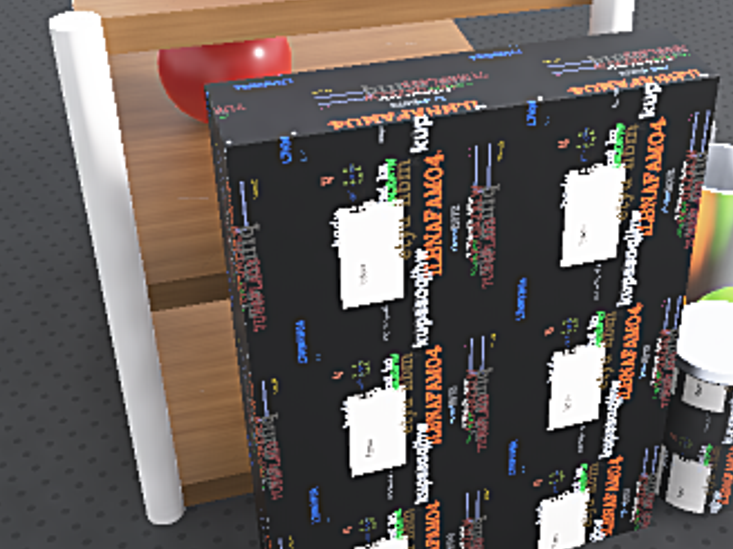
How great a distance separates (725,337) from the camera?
0.638 metres

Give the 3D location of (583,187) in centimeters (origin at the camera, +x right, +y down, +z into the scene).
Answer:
(9.8, -3.9, 51.4)

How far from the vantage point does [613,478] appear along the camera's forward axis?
2.089ft

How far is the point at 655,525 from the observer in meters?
0.673

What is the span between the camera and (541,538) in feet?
2.131

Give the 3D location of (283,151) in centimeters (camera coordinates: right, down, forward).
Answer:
(-3.2, -4.9, 46.5)

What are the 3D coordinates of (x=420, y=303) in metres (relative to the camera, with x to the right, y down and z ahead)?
(0.025, 0.013, 0.528)

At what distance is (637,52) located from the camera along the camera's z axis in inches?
20.34

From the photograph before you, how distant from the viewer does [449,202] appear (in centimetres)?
50.0

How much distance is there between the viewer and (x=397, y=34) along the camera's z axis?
33.31 inches

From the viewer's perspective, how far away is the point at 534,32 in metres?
1.231

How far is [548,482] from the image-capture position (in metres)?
0.624
